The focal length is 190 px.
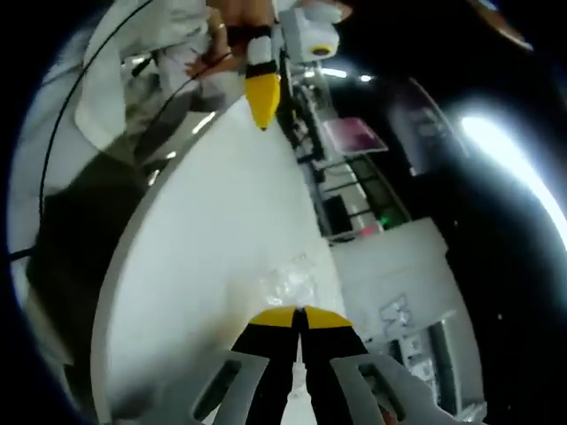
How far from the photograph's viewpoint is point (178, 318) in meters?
0.06

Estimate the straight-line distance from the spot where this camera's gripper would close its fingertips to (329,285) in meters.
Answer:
0.53

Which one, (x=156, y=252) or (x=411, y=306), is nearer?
(x=156, y=252)

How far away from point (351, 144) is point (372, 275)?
2.51m

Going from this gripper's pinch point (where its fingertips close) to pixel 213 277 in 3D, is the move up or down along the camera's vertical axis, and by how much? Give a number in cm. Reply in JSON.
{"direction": "up", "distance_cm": 2.3}

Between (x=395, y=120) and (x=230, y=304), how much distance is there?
2.942 feet

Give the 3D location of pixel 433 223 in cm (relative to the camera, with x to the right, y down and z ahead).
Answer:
(250.4, 5.1, 273.6)

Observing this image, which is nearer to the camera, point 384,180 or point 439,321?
point 439,321

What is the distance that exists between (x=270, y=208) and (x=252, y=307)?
0.14m

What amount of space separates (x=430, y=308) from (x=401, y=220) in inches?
81.71

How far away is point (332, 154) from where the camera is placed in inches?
27.02

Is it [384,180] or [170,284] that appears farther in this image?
[384,180]

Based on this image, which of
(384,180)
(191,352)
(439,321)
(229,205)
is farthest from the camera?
(384,180)

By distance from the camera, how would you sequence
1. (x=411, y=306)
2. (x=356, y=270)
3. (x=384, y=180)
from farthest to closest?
(x=384, y=180) → (x=356, y=270) → (x=411, y=306)

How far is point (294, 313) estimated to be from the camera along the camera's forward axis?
0.10 metres

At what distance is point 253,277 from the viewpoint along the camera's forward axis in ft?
0.47

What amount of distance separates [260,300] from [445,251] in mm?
3478

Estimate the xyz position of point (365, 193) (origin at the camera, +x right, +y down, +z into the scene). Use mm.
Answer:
(1718, -668, 4351)

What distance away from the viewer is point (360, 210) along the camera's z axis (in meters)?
4.17

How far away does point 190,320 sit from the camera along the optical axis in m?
0.07

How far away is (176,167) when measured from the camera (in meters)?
0.09

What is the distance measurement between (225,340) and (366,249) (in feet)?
10.31

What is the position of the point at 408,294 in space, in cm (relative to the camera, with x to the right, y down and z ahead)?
(172.7, 112.1, 232.5)

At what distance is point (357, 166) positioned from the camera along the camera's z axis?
4874mm

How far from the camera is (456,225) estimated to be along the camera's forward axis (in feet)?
6.93

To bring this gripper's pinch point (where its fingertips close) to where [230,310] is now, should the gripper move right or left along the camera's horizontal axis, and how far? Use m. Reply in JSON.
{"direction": "left", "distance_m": 0.050}

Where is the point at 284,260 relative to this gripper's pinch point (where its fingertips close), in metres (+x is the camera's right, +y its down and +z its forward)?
(-0.024, -0.005, 0.107)
